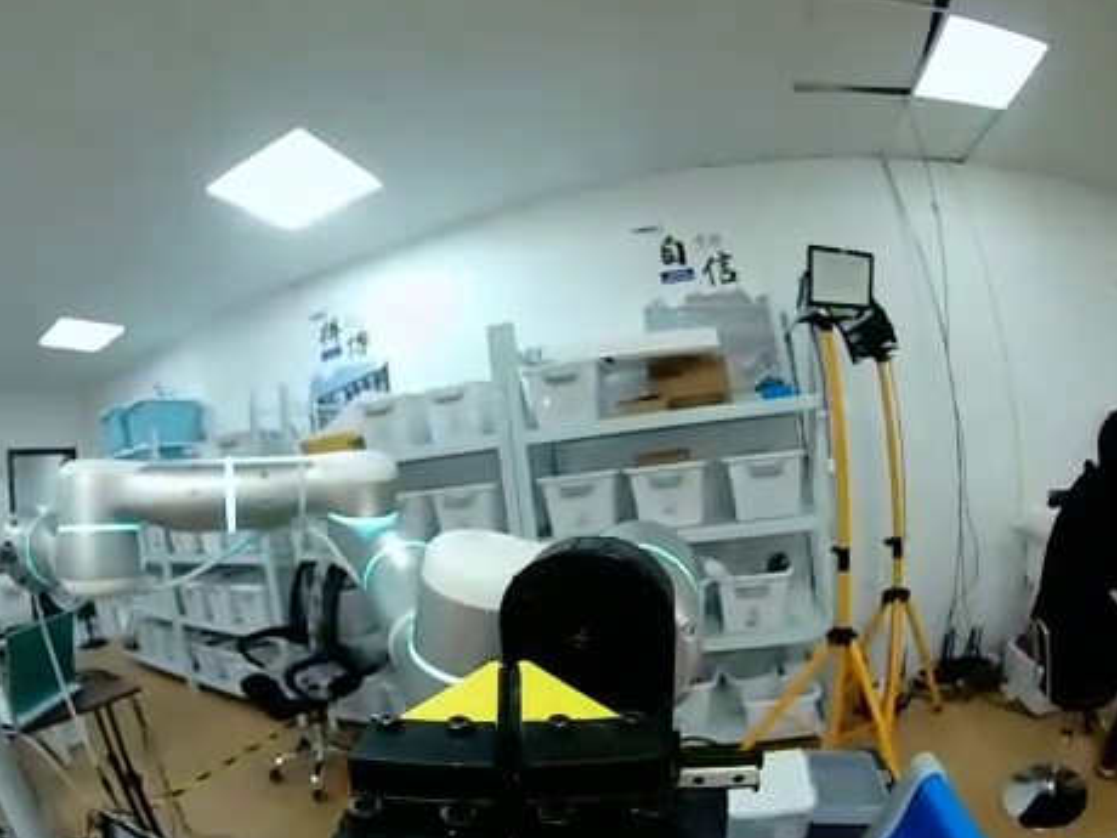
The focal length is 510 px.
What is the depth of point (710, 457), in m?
2.059
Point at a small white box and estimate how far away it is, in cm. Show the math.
Location: (581, 499)
Opposite edges: (547, 508), (615, 500)
Size in pixels = √((615 − 547)² + (508 − 500)²) = 68 px
True size ≈ 25.0 cm
Distance = focal length × true size ÷ size in pixels = 510 × 25.0 ÷ 68 = 187.5 cm
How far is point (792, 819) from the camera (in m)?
0.426
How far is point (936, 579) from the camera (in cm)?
175.8
